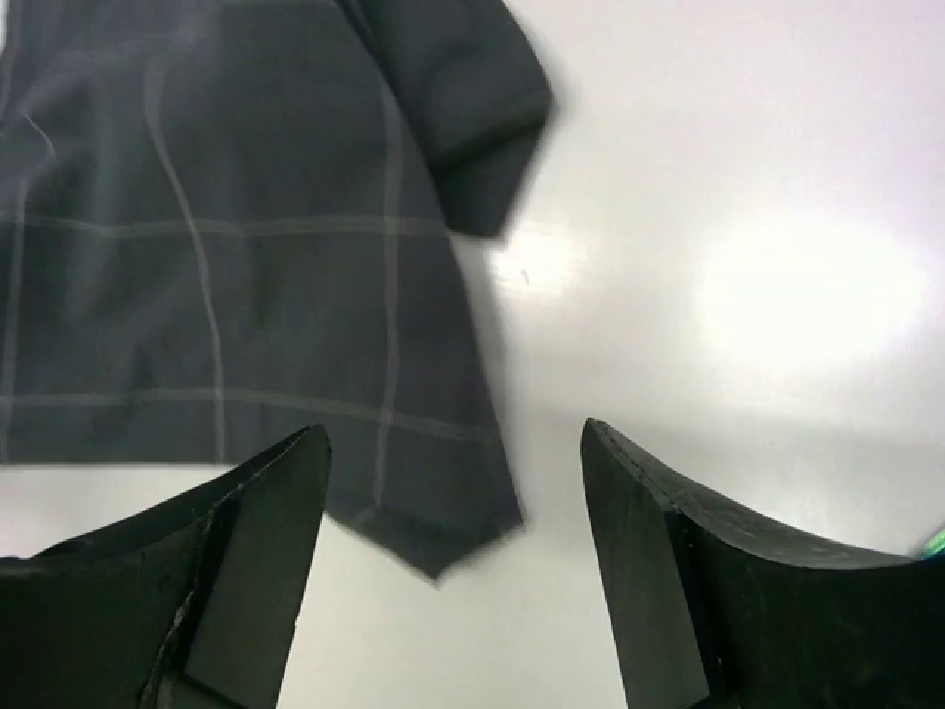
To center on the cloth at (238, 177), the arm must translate left.
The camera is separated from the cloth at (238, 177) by 26.7 centimetres.
